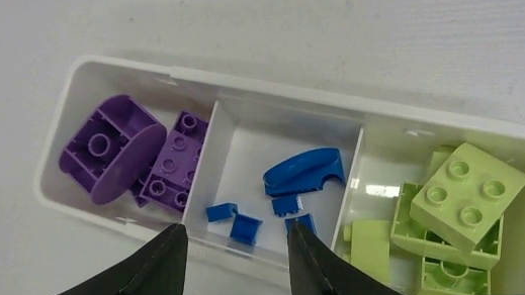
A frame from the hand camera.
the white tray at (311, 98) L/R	right
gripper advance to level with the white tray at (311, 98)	8.0 centimeters
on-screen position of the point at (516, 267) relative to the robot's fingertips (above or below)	below
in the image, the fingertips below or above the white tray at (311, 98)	below
